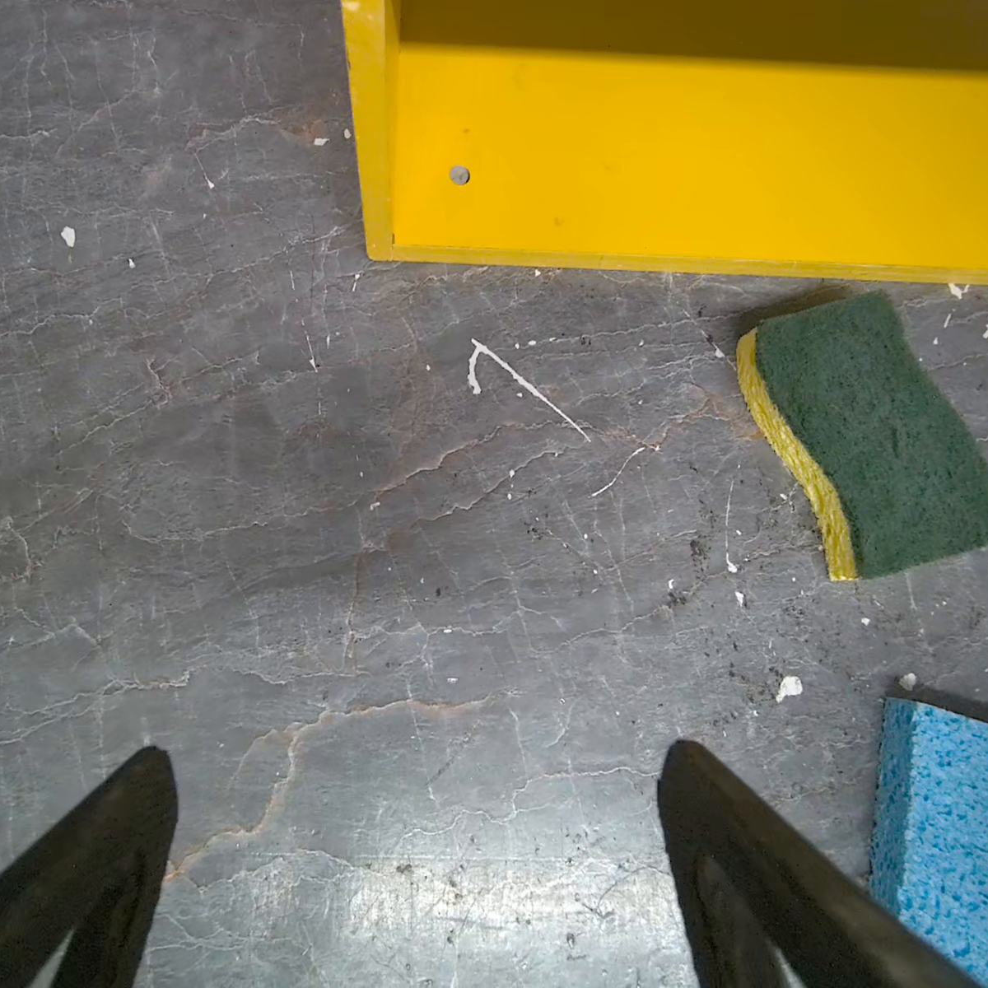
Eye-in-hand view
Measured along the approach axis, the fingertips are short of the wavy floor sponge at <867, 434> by 0.15 m.
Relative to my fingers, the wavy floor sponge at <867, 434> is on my right.
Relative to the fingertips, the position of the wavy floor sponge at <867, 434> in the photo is higher.
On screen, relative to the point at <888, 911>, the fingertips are higher.
